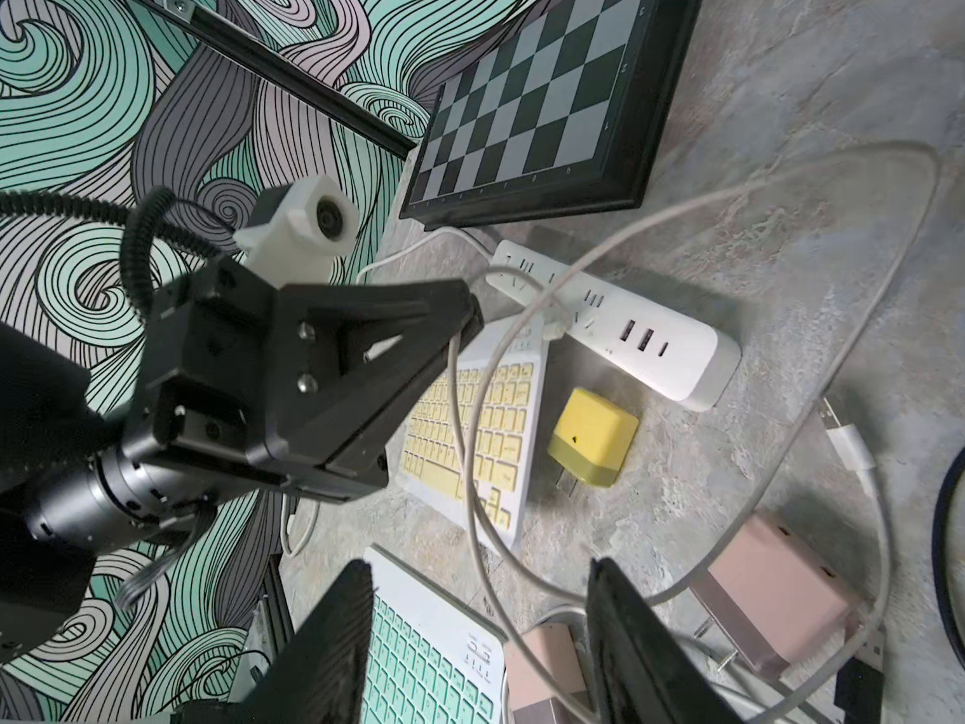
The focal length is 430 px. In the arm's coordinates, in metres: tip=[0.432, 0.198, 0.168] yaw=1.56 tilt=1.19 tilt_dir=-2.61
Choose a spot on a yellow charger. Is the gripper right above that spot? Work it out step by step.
Yellow charger: at (592, 437)
Going straight down, the gripper lands at: (750, 575)
Gap right in the image ≈ -0.071 m
Gap up in the image ≈ 0.066 m
Image right, in the arm's axes = (cos(yaw), sin(yaw)) = (cos(1.56), sin(1.56)) = (0.011, 1.000)
Image up, in the arm's axes = (-sin(yaw), cos(yaw)) = (-1.000, 0.011)
Move = gap right × image right + gap up × image up = -0.071 × (0.011, 1.000) + 0.066 × (-1.000, 0.011) = (-0.067, -0.070) m
Goal = tip + move = (0.432, 0.198) + (-0.067, -0.070) = (0.365, 0.128) m
Distance to move = √((-0.067)² + (-0.070)²) = 0.097 m
Lined up (within 0.02 m)? 0.097 ≥ 0.02, so no
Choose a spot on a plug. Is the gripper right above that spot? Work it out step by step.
Plug: at (554, 327)
Going straight down, the gripper lands at: (750, 575)
Gap right in the image ≈ -0.084 m
Gap up in the image ≈ 0.137 m
Image right, in the arm's axes = (cos(yaw), sin(yaw)) = (cos(1.56), sin(1.56)) = (0.011, 1.000)
Image up, in the arm's axes = (-sin(yaw), cos(yaw)) = (-1.000, 0.011)
Move = gap right × image right + gap up × image up = -0.084 × (0.011, 1.000) + 0.137 × (-1.000, 0.011) = (-0.138, -0.082) m
Goal = tip + move = (0.432, 0.198) + (-0.138, -0.082) = (0.294, 0.116) m
Distance to move = √((-0.138)² + (-0.082)²) = 0.161 m
Lined up (within 0.02 m)? 0.161 ≥ 0.02, so no
